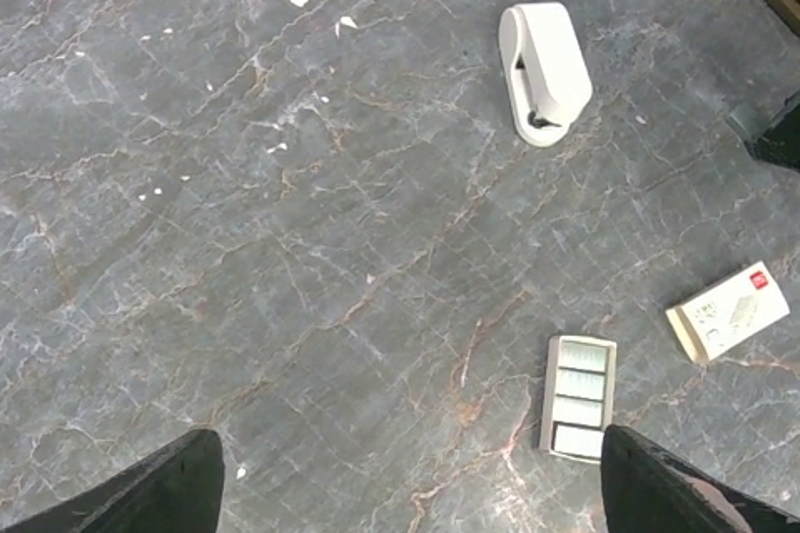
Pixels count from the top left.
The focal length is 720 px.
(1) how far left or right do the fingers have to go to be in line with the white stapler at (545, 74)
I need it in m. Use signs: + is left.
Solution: -0.062
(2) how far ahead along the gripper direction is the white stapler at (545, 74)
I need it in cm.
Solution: 22.5
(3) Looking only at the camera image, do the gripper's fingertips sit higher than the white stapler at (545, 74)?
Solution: no
